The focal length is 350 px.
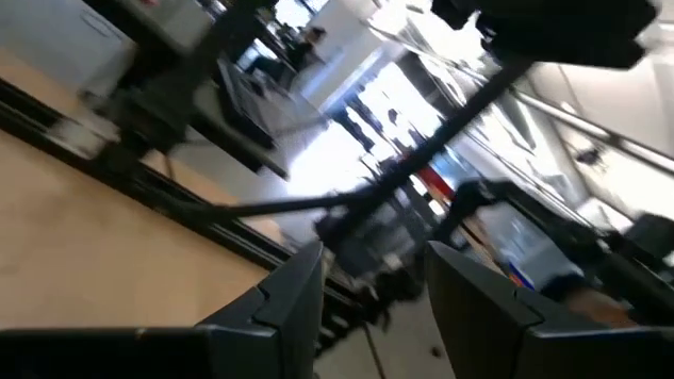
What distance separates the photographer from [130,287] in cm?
41.1

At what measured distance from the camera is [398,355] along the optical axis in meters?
2.854

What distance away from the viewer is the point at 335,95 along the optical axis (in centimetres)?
507.1

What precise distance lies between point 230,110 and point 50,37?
210.8 centimetres

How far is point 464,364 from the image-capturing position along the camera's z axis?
7.9cm

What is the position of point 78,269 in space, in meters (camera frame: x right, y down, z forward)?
(-0.285, 0.089, 0.379)

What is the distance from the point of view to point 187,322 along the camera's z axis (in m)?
0.438

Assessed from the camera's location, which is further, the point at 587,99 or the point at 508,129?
the point at 508,129

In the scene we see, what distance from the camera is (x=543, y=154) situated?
4794 millimetres

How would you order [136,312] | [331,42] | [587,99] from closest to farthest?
[136,312]
[587,99]
[331,42]

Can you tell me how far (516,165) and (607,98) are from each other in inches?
76.11

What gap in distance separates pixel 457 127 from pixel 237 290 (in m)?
0.450

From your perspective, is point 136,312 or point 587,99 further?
point 587,99

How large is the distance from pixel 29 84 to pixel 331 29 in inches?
188.08

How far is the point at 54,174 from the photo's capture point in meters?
0.445

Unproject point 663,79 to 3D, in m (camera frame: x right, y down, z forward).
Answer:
(2.414, -0.813, 2.501)

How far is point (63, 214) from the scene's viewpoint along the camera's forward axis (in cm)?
41.3

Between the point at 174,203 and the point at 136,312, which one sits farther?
the point at 174,203

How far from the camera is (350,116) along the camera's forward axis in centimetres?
498.6

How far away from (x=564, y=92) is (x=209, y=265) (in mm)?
4394

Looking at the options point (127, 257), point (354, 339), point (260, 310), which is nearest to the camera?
point (260, 310)

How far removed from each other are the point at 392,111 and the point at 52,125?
4.713 m

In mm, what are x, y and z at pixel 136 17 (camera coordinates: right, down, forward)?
(-393, -338, 681)
